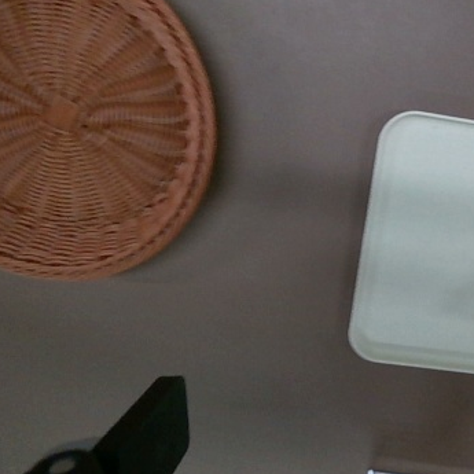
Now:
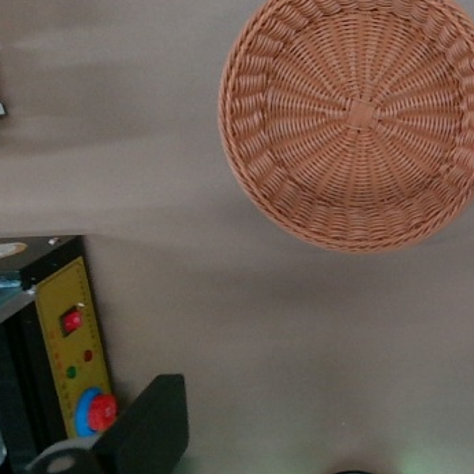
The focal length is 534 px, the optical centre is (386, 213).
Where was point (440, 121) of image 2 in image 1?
[160, 144]
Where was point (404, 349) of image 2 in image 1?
[95, 395]
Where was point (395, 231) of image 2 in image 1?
[78, 259]
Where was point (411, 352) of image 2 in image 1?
[103, 400]
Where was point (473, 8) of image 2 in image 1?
[221, 24]
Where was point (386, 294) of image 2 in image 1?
[81, 328]
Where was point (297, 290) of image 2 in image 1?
out of view
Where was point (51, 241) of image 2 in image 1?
out of view
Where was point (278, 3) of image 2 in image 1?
out of view
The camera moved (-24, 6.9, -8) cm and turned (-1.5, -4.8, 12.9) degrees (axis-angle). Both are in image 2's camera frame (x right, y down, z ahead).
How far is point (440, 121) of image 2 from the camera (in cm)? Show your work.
In image 1: (160, 144)
Lens distortion: small
Without the rotation = (160, 144) rotated by (1.5, 4.8, -12.9) degrees = (199, 178)
Disparity in x = 199 - 440 = -241 px
Pixels from centre = 199 - 386 = -187 px
Depth = (focal length * move right - pixels from centre * move ahead) / disparity = (534 * (-24) - (-187) * (-8)) / (-241) = (-12816 - 1496) / (-241) = -14312 / (-241) = 59.4 cm
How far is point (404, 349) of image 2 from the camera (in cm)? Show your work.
In image 1: (95, 395)
Lens distortion: small
Without the rotation = (95, 395) rotated by (1.5, 4.8, -12.9) degrees = (196, 426)
Disparity in x = 196 - 404 = -208 px
Pixels from centre = 196 - 386 = -190 px
Depth = (focal length * move right - pixels from centre * move ahead) / disparity = (534 * (-24) - (-190) * (-8)) / (-208) = (-12816 - 1520) / (-208) = -14336 / (-208) = 68.9 cm
